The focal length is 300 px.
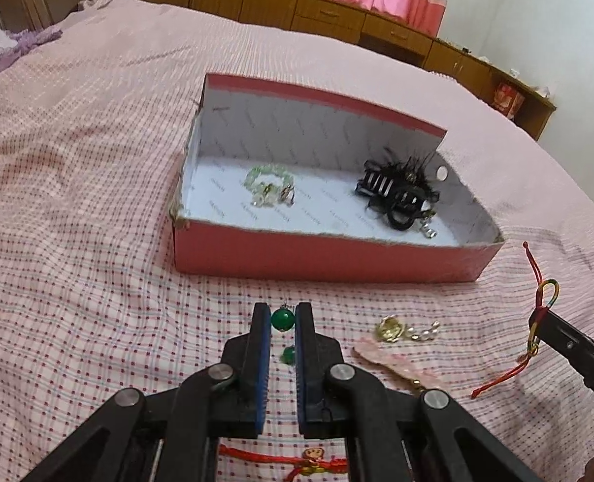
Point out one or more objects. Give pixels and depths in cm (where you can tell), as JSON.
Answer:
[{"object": "bed", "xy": [40, 231], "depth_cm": 15.8}, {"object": "red box", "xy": [325, 260], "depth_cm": 18.9}, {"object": "pink hair clip", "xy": [389, 361], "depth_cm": 16.6}, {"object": "pale green bead bracelet", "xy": [269, 182]}, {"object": "green bead earring", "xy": [283, 319], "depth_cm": 11.6}]

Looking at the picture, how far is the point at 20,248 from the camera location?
141 mm

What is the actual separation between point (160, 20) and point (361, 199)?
943 millimetres

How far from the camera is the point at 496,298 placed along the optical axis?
0.242 m

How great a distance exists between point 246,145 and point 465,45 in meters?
3.049

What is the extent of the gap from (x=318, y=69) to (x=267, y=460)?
74.9 cm

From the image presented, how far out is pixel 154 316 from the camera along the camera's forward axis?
0.498 ft

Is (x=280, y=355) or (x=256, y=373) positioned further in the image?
(x=280, y=355)

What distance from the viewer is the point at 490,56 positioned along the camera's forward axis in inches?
80.90

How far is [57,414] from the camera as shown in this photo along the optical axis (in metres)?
0.092

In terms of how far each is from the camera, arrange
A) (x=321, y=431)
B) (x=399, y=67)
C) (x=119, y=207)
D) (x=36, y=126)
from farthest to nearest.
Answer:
(x=399, y=67) → (x=36, y=126) → (x=119, y=207) → (x=321, y=431)

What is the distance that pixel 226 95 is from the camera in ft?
0.830

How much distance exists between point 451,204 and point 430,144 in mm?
74

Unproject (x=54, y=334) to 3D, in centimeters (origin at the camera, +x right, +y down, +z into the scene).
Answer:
(-13.0, 5.1, 11.9)

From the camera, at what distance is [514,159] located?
60.3cm

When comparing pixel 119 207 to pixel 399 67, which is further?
pixel 399 67

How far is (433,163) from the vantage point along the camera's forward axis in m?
0.333

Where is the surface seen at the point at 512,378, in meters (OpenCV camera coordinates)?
(0.174, 0.109, 0.177)
